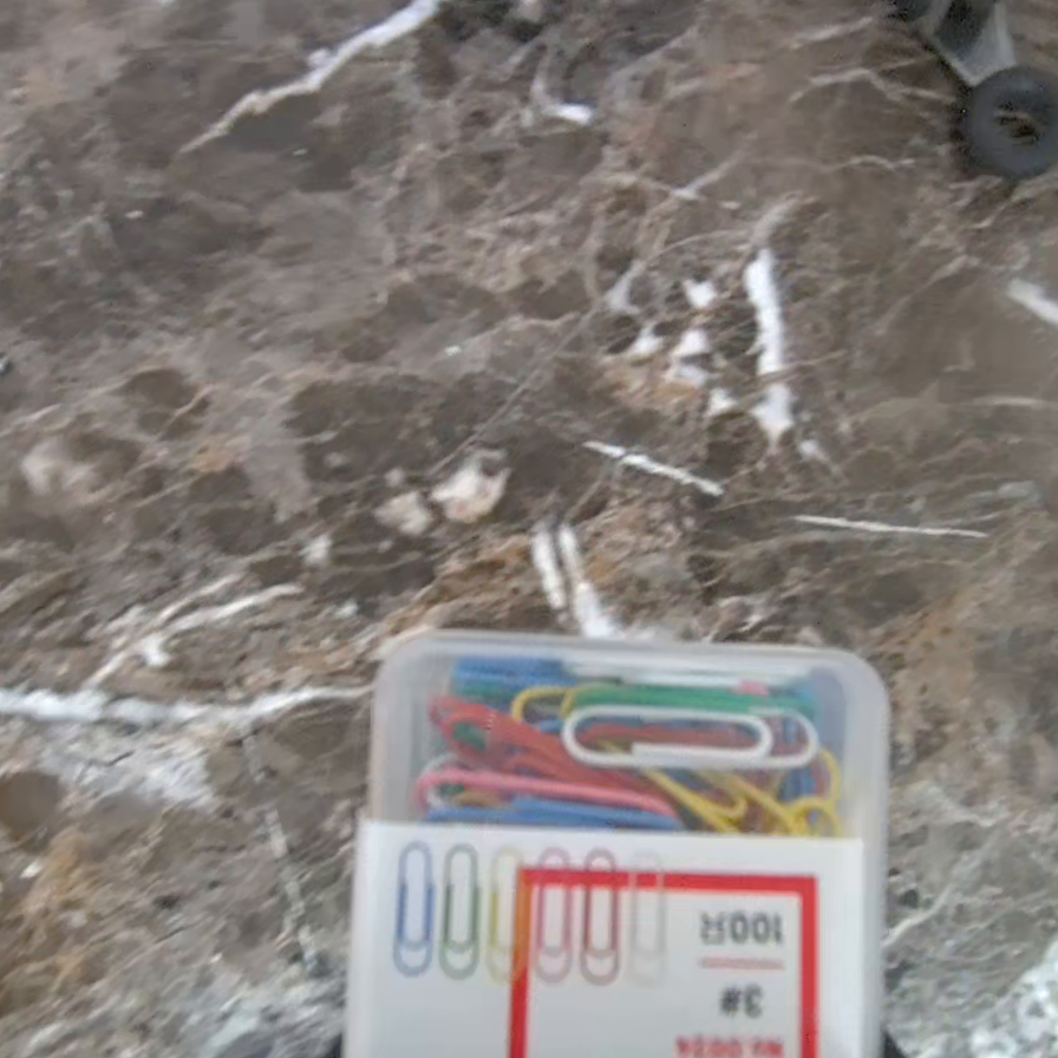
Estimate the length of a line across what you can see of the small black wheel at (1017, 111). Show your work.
Real size ≈ 2.2 cm
Endpoints: (1008, 177), (1024, 67)
Size in the image = √((1024 − 1008)² + (177 − 67)²) = 111 px
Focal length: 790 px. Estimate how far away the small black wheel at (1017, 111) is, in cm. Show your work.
Distance from the camera = focal length × real size ÷ size in the image = 790 × 2.2 ÷ 111 = 15.7 cm
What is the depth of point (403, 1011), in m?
0.07
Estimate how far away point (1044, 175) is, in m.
0.17
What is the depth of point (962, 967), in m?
0.16
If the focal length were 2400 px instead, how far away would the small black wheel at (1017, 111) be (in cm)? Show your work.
Distance from the camera = focal length × real size ÷ size in the image = 2400 × 2.2 ÷ 111 = 47.6 cm
